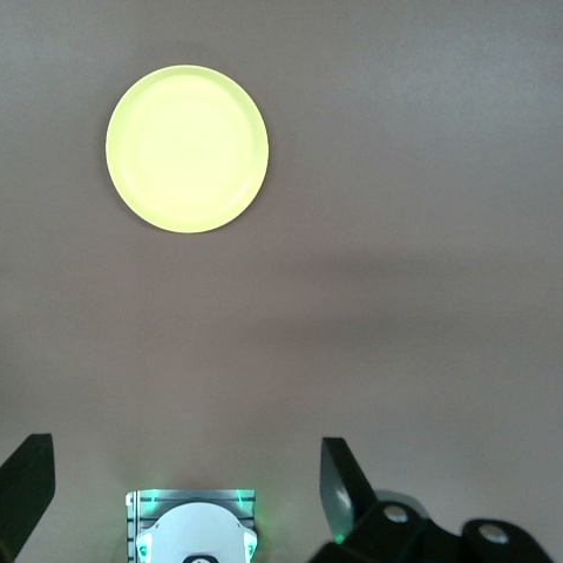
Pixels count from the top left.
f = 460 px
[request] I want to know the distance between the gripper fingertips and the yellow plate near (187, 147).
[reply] Distance is 42.3 cm.
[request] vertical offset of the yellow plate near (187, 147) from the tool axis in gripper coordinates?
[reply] Move the gripper 17.4 cm up.
